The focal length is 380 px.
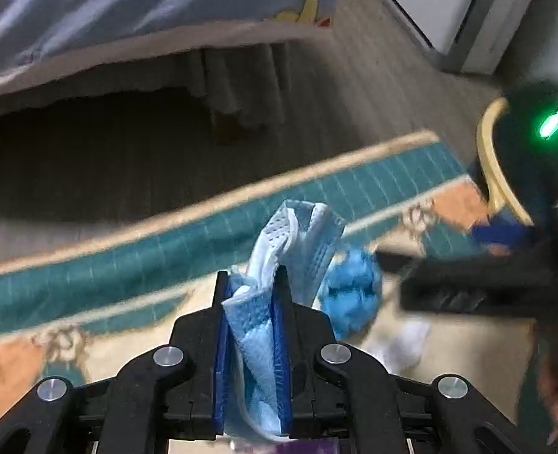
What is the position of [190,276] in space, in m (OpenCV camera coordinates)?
(-0.069, 0.039, 0.291)

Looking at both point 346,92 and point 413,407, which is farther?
point 346,92

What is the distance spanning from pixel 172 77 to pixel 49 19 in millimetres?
188

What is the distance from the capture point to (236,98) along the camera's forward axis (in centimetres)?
52.1

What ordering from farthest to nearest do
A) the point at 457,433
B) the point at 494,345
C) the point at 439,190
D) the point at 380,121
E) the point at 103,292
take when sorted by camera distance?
1. the point at 380,121
2. the point at 439,190
3. the point at 494,345
4. the point at 103,292
5. the point at 457,433

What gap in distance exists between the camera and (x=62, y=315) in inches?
10.04

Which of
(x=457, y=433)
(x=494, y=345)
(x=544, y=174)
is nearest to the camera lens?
(x=457, y=433)

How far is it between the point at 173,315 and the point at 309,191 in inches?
6.31

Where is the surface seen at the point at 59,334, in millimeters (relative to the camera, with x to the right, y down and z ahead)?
(-166, 87, 250)

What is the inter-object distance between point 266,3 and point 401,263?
0.292 m

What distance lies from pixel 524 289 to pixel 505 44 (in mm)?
1007

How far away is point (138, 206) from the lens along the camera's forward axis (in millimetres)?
573

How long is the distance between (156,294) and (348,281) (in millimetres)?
145

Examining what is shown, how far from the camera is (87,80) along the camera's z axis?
44.6cm

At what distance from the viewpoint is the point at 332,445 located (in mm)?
220

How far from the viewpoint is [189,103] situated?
693mm

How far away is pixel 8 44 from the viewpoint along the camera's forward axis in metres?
0.325

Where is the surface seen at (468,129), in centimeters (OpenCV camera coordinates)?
(44.1, -21.3, 78.0)

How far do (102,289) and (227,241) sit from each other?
0.107 m

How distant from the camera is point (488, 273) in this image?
0.471 feet

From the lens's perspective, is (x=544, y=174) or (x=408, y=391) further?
(x=544, y=174)

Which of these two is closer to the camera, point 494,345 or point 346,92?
point 494,345

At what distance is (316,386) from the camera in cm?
7.4
